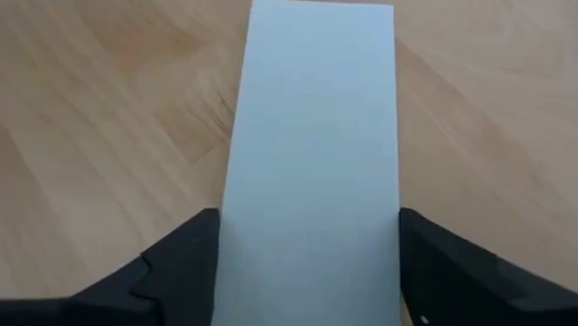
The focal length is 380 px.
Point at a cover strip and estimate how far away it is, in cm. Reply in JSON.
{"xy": [313, 173], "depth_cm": 11.0}
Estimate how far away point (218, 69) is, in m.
0.120
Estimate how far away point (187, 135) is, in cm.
11.3
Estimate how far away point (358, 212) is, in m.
0.105
